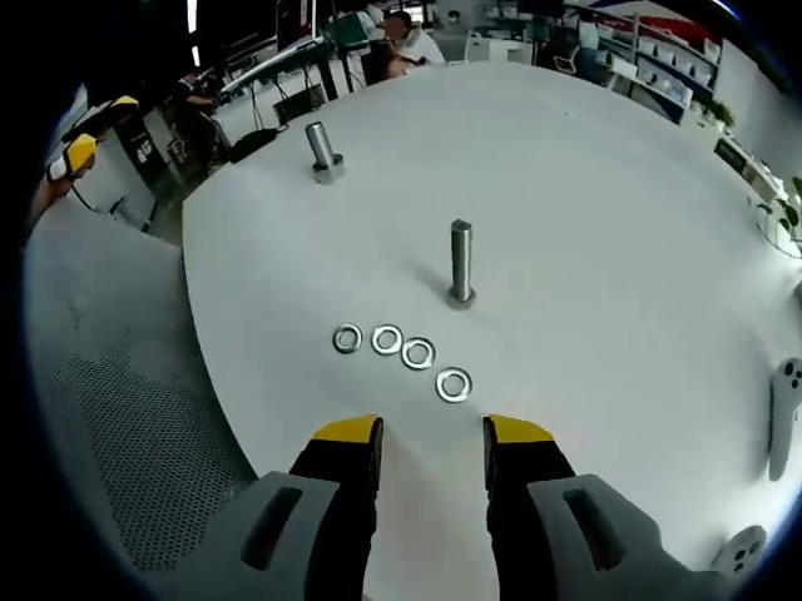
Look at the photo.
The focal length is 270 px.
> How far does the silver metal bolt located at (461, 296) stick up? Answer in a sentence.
In this pose, the height of the silver metal bolt located at (461, 296) is 0.059 metres.
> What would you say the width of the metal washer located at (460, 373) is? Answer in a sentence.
To grasp the metal washer located at (460, 373), the gripper must open about 0.018 metres.
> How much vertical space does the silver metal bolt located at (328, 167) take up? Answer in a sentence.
In this pose, the height of the silver metal bolt located at (328, 167) is 0.063 metres.
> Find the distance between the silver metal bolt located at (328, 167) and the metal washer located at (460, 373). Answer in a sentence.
The distance of the silver metal bolt located at (328, 167) from the metal washer located at (460, 373) is about 0.236 metres.
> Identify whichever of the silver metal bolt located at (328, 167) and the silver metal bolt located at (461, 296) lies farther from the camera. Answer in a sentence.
Given the silver metal bolt located at (328, 167) and the silver metal bolt located at (461, 296), the farther one from the lens is the silver metal bolt located at (328, 167).
